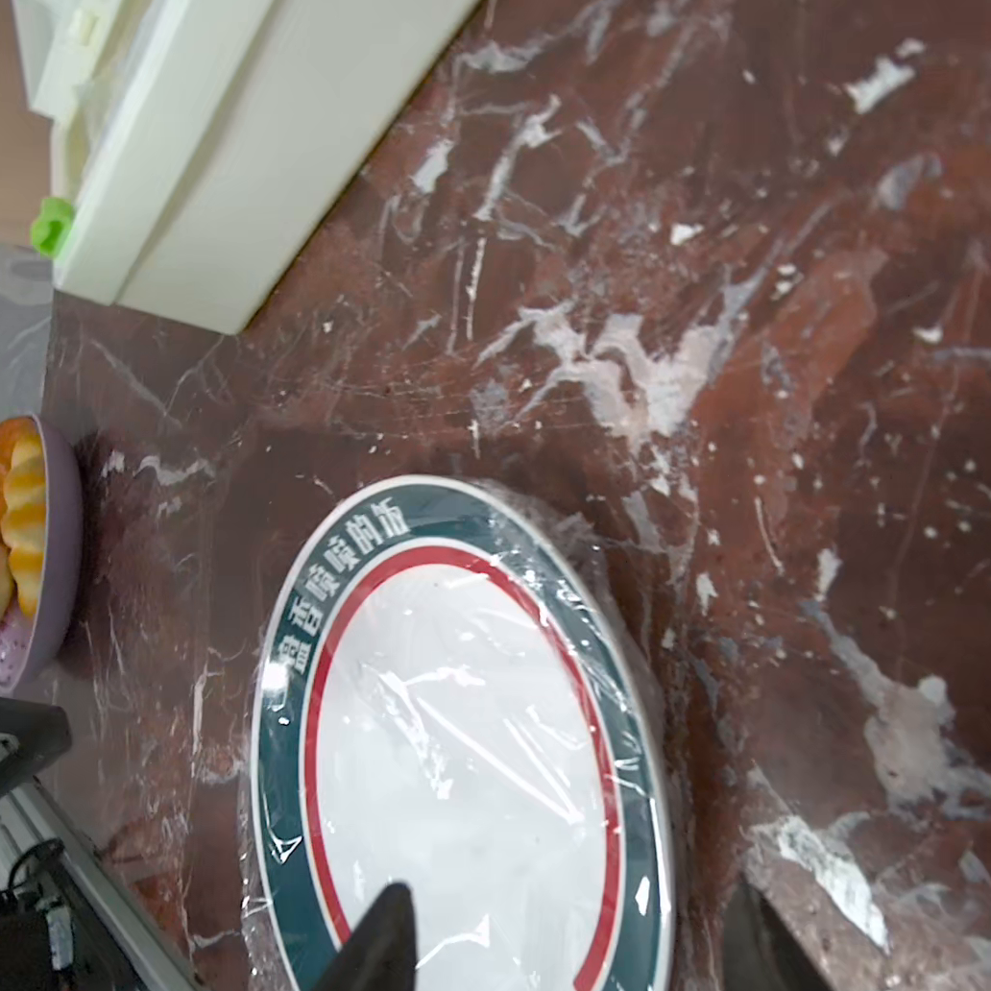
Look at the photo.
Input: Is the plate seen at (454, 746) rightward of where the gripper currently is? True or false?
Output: false
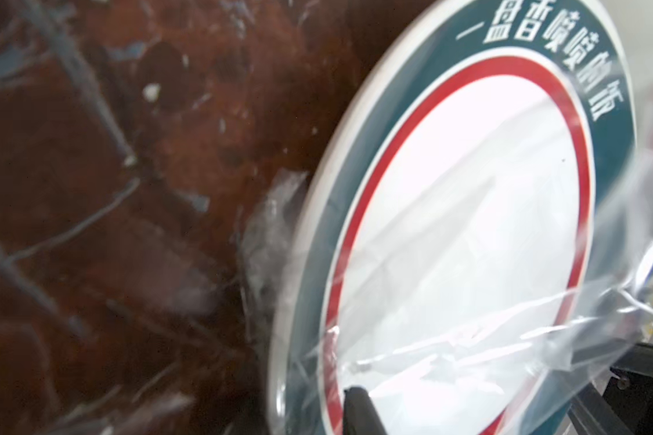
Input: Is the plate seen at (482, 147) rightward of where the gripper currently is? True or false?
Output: true
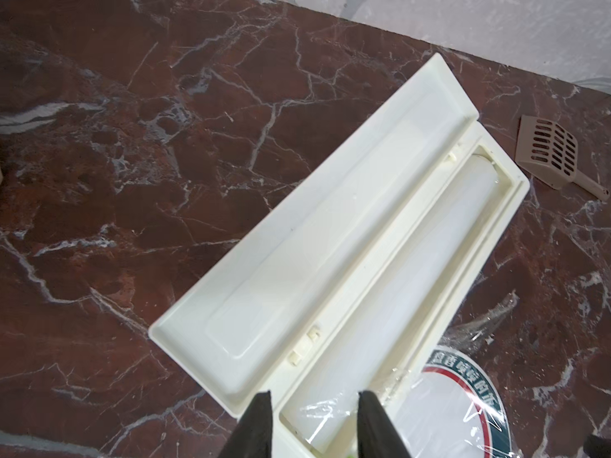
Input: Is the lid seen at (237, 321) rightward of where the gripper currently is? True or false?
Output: false
